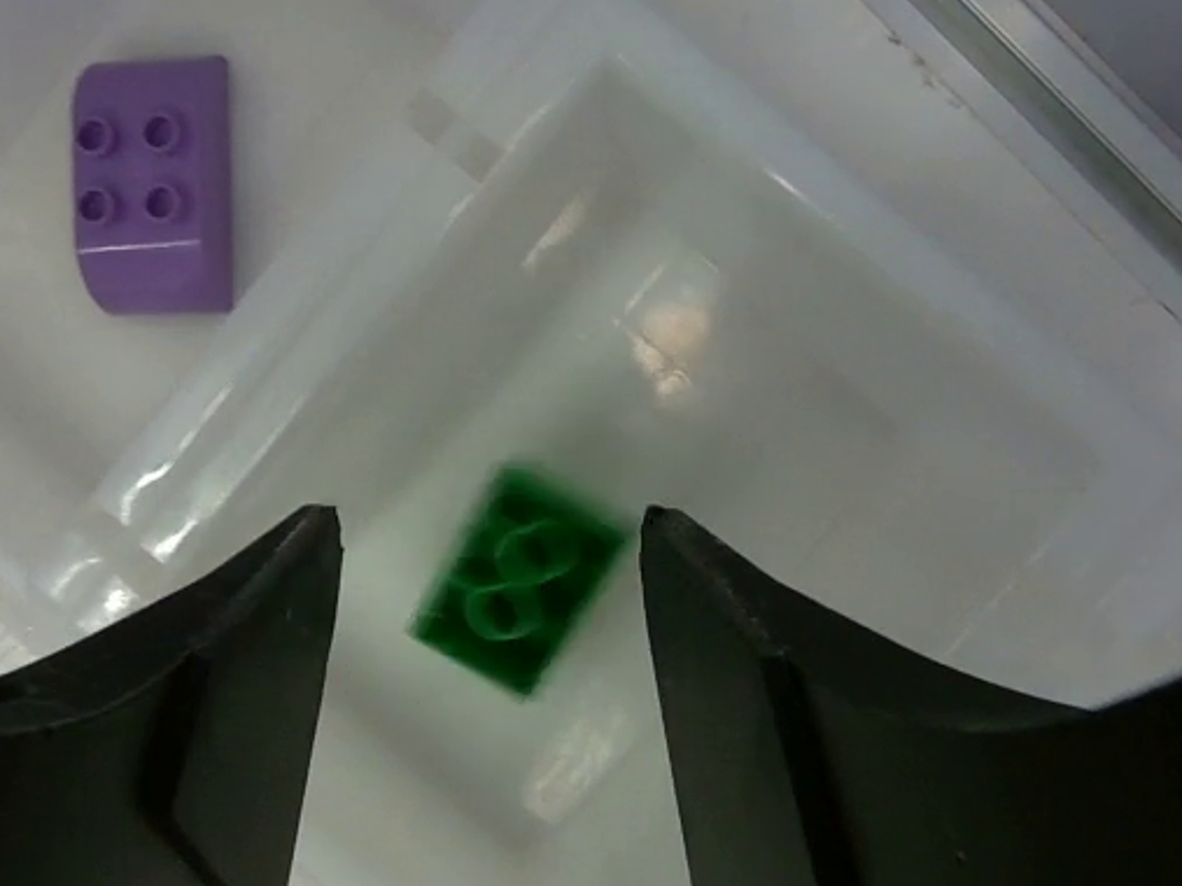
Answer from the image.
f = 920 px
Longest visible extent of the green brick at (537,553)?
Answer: 4.3 cm.
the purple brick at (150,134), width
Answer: 3.5 cm.
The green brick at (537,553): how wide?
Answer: 2.9 cm.
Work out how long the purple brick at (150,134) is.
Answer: 5.9 cm.
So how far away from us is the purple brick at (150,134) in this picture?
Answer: 21.4 cm.
